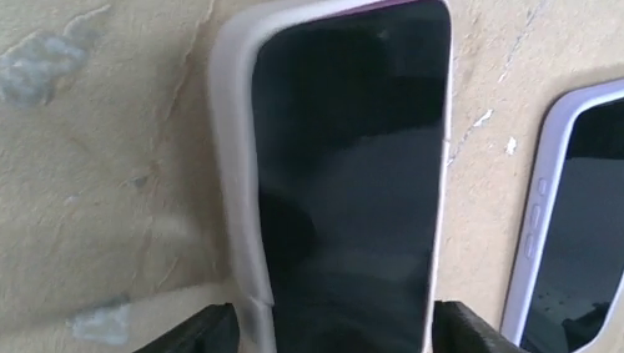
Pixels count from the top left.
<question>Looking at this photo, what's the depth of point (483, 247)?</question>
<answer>21.7 centimeters</answer>
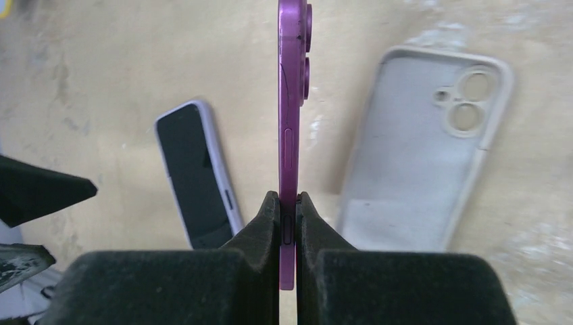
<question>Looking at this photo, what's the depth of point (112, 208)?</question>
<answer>39.7 centimeters</answer>
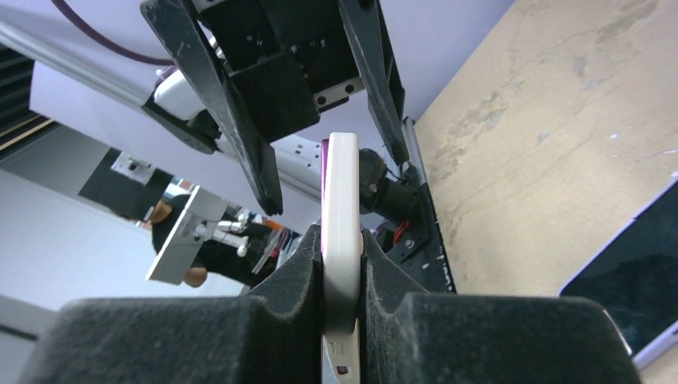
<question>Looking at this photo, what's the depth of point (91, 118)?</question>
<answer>103.1 centimeters</answer>
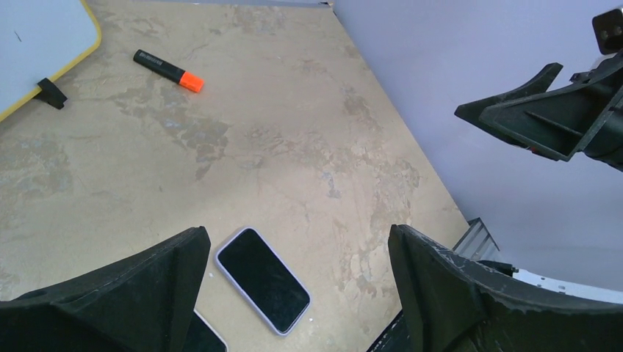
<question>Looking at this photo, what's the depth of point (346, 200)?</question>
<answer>61.2 centimeters</answer>
